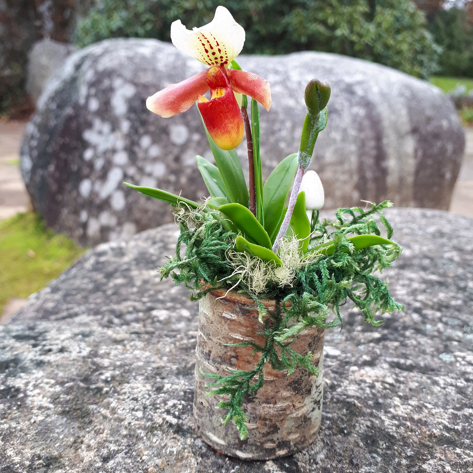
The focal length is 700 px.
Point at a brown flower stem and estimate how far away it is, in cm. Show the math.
Position in the image: (249, 161)
Opposite edges: (245, 107), (254, 215)
Apparent span = √((254 − 245)² + (215 − 107)²) = 108 px
Real span ≈ 4.2 cm
Distance = focal length × real span / apparent span = 700 × 4.2 / 108 = 27.2 cm
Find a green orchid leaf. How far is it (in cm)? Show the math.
Position in the image: (257, 161)
Opposite edges: (253, 98), (263, 226)
Apparent span = √((263 − 253)² + (226 − 98)²) = 128 px
Real span ≈ 5.0 cm
Distance = focal length × real span / apparent span = 700 × 5.0 / 128 = 27.3 cm
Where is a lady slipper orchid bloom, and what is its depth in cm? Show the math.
Position in the image: (212, 78)
Opposite edges: (217, 7), (217, 145)
Apparent span = 145 − 7 = 138 px
Real span ≈ 4.8 cm
Distance = focal length × real span / apparent span = 700 × 4.8 / 138 = 24.3 cm
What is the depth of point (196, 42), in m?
0.245
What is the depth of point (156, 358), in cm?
35.4
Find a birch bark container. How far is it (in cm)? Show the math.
Position in the image: (277, 396)
Opposite edges: (212, 292), (288, 454)
Apparent span = √((288 − 212)² + (454 − 292)²) = 179 px
Real span ≈ 7.2 cm
Distance = focal length × real span / apparent span = 700 × 7.2 / 179 = 28.2 cm
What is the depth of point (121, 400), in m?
0.317
